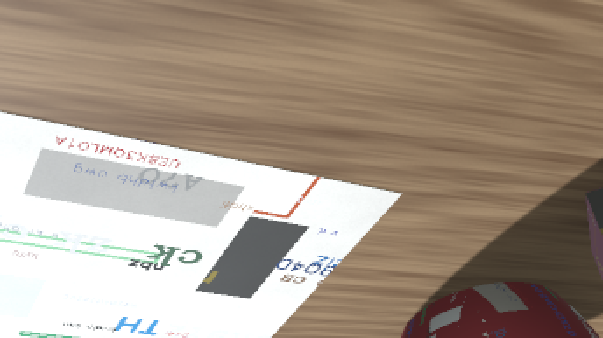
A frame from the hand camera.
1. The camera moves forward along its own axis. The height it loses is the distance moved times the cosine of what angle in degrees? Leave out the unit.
52
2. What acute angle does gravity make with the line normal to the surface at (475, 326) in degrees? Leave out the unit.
72
